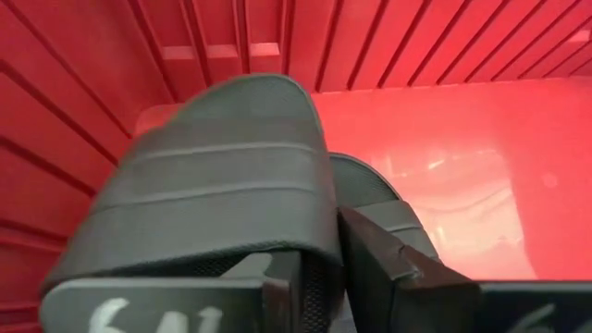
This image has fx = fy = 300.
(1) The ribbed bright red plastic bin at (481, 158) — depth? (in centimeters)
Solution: 28.5cm
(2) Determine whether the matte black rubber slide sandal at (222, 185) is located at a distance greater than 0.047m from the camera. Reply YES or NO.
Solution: YES
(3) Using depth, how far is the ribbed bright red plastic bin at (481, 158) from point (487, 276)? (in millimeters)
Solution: 108mm
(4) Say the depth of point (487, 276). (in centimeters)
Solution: 24.4cm
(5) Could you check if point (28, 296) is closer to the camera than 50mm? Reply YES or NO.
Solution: NO
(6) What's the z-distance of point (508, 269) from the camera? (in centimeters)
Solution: 24.8cm
